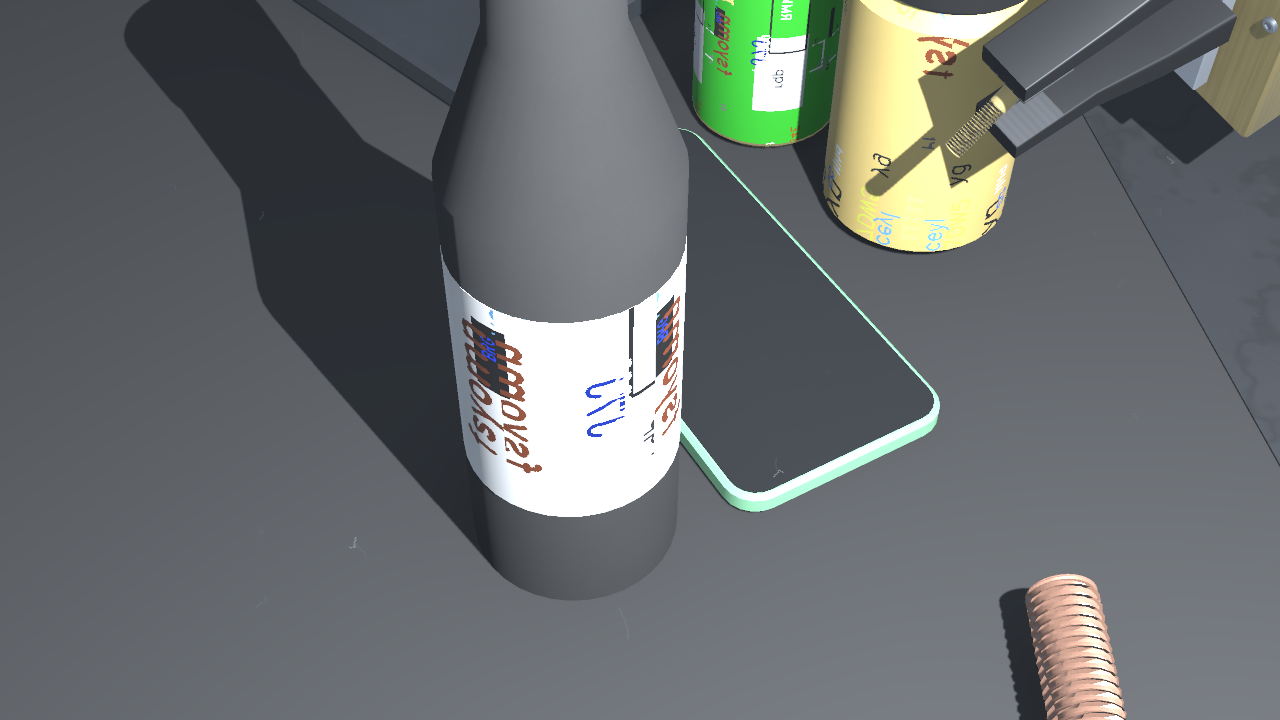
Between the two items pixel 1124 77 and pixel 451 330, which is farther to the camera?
pixel 1124 77

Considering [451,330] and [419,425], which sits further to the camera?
[419,425]

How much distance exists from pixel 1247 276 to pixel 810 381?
0.161 m

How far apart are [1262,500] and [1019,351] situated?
0.286ft

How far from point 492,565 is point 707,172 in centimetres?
17.5

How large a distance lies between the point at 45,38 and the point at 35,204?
0.097 meters

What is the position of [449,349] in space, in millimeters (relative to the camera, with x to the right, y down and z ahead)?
(-62, -3, 527)

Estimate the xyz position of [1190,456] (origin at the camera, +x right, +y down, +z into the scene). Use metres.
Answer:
(0.168, 0.030, 0.498)

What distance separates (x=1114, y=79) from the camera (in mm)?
468

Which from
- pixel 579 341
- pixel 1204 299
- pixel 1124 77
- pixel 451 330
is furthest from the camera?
pixel 1204 299

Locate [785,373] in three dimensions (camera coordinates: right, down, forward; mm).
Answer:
(45, 4, 509)

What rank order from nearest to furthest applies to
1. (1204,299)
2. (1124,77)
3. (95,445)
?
1. (1124,77)
2. (95,445)
3. (1204,299)

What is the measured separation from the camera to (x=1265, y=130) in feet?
1.968

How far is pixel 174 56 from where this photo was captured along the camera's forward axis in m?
0.628

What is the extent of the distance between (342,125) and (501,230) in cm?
26.0

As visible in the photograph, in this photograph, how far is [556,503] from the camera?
16.88 inches

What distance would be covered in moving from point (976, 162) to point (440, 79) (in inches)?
7.97

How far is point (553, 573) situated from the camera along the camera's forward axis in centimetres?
45.3

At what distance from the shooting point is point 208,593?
0.464m

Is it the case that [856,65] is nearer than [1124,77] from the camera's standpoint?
No

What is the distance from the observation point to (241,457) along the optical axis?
1.630ft

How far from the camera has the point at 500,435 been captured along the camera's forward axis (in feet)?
1.364

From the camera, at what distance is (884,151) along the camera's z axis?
523mm
